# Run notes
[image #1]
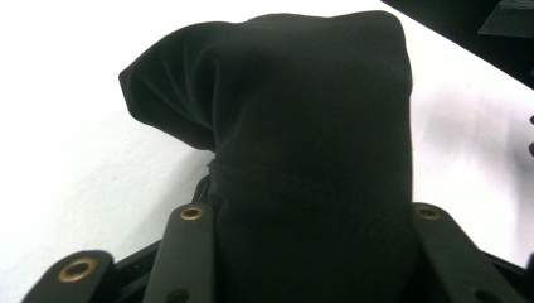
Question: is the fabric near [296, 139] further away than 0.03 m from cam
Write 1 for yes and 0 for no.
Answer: 1

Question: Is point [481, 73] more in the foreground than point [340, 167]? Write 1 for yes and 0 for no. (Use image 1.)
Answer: 0

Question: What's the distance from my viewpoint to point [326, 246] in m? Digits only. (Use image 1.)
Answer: 0.061

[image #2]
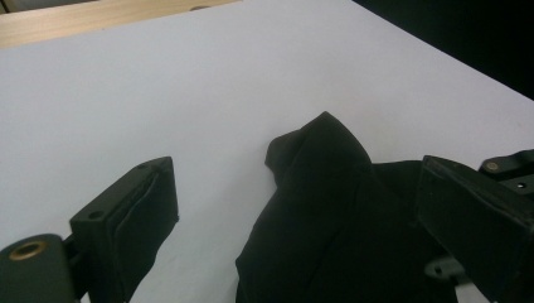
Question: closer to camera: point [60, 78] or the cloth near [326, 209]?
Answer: cloth near [326, 209]

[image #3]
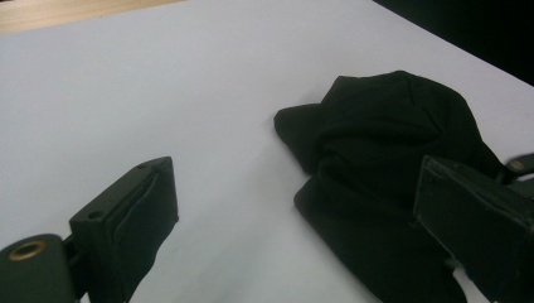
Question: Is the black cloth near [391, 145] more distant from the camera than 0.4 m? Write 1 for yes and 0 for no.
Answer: 0

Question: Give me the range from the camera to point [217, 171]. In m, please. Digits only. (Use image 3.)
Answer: 0.200

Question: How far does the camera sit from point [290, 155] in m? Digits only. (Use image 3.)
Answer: 0.224

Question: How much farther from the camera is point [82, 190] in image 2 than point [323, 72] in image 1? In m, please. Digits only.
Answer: 0.113

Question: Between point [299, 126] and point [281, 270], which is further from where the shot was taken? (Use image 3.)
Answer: point [299, 126]

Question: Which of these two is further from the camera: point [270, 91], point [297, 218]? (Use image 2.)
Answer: point [270, 91]

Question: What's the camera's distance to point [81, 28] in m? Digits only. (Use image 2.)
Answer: 0.318

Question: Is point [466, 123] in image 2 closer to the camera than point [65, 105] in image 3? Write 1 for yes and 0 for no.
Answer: 0

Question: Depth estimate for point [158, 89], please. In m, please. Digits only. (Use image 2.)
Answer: 0.256

